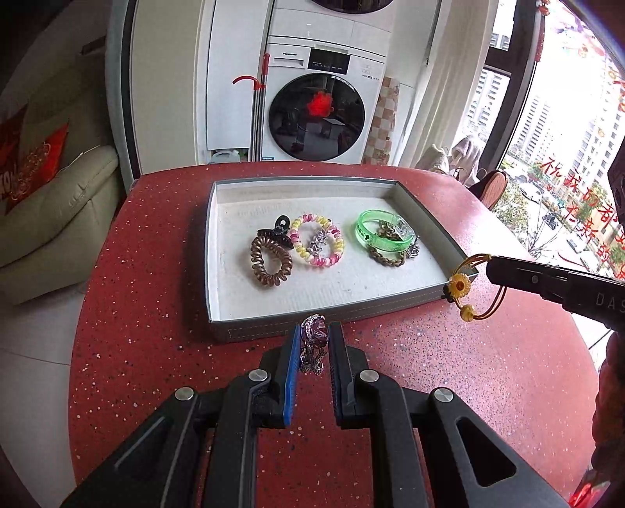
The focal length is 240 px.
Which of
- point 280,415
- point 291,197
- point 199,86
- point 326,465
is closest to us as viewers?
point 280,415

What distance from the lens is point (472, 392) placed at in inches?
6.95

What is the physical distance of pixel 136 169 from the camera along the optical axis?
730mm

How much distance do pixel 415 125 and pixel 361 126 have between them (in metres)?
0.297

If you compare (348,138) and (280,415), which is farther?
(348,138)

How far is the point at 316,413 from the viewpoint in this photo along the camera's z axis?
158mm

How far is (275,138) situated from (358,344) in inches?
45.25

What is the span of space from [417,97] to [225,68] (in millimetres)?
1153

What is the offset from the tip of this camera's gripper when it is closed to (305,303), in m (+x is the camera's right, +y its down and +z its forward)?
(-0.008, -0.001, 0.090)

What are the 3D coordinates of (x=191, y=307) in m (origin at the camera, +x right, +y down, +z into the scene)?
(-0.114, 0.037, 0.201)

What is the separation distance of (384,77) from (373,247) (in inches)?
49.18

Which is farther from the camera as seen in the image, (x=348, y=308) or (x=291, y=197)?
(x=291, y=197)

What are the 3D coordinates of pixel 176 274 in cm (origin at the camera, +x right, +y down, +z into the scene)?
(-14.5, 0.8, 22.3)

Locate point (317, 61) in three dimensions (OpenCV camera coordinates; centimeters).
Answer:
(1.2, -94.4, 81.0)

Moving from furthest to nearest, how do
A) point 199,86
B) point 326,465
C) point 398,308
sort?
1. point 199,86
2. point 398,308
3. point 326,465

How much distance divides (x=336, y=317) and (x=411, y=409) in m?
0.133

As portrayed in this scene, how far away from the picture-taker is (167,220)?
27.7 cm

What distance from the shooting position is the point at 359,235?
11.23 inches

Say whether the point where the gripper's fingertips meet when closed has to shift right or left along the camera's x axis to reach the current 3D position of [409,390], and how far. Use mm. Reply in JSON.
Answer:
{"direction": "right", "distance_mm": 34}

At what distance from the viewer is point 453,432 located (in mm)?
49

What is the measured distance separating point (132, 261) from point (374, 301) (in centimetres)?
26.6

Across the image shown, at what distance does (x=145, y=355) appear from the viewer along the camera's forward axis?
0.160 metres

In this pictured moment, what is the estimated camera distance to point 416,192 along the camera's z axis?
43.7 centimetres

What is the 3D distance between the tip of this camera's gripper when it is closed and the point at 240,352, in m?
0.086

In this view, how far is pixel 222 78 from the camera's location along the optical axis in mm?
794

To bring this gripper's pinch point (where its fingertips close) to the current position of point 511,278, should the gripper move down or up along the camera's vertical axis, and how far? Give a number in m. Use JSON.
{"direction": "up", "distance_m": 0.028}

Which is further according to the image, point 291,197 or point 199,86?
point 199,86
